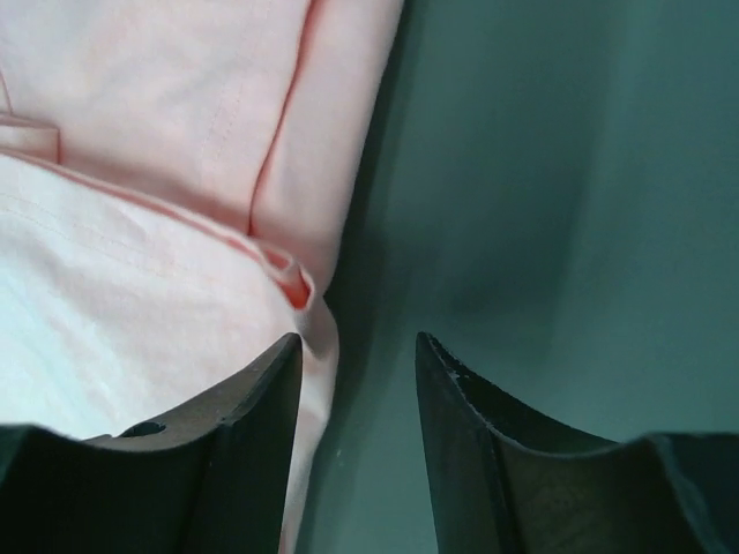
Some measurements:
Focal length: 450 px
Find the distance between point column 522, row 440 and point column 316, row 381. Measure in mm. 96 millimeters.
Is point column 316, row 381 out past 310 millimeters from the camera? No.
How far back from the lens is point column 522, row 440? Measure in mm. 68 millimeters.
